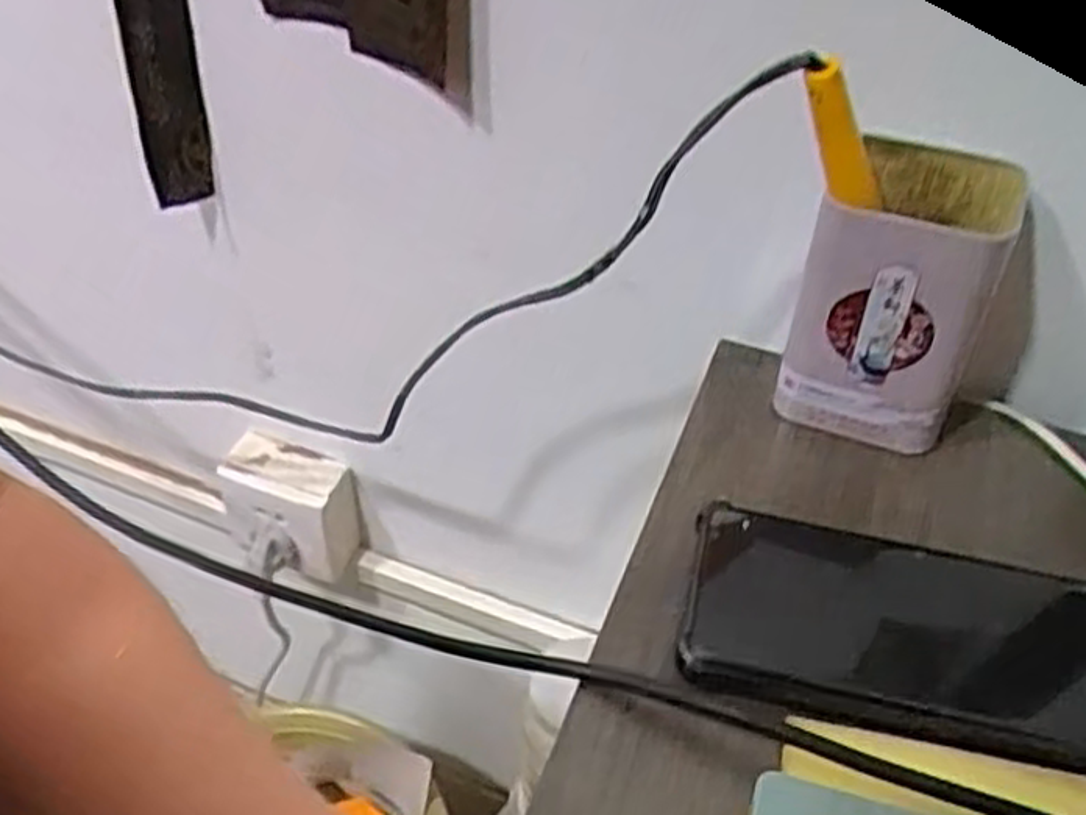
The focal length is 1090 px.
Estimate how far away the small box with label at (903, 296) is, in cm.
46.0
